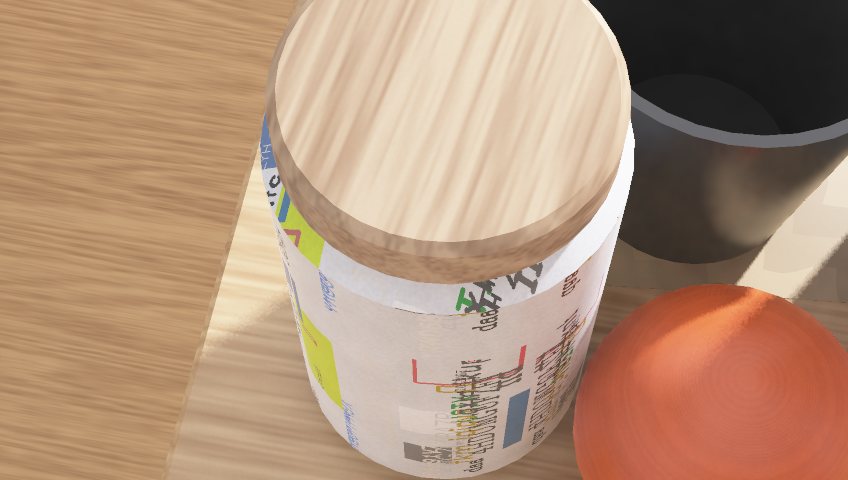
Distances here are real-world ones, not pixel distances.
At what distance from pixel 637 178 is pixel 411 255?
110 mm

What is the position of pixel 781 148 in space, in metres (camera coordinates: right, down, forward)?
(0.075, -0.019, 0.299)

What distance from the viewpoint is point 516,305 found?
0.258 metres

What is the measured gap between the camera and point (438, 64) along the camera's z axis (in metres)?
0.256

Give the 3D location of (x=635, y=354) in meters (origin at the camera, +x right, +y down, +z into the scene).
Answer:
(0.046, 0.025, 0.309)

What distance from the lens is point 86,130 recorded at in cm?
136.0

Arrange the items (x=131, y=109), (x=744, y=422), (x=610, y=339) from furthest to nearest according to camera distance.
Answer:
(x=131, y=109) → (x=610, y=339) → (x=744, y=422)

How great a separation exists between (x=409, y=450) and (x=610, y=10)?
0.407 ft

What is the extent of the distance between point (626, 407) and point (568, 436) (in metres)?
0.058

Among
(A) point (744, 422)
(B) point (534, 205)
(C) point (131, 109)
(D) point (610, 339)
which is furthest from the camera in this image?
(C) point (131, 109)

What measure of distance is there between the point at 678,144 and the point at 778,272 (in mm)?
88

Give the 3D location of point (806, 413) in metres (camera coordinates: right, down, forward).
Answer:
(0.079, 0.036, 0.296)

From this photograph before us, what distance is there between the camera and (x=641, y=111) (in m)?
0.302

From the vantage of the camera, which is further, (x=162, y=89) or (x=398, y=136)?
(x=162, y=89)

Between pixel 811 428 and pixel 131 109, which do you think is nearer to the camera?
pixel 811 428

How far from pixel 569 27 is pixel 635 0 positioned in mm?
118

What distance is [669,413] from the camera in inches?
11.74

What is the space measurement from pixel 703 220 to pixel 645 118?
52 mm

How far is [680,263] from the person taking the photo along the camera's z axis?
1.251ft

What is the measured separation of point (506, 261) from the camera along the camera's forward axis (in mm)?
246

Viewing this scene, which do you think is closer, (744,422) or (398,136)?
(398,136)

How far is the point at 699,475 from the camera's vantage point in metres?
0.295

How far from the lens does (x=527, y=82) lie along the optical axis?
25.4 cm
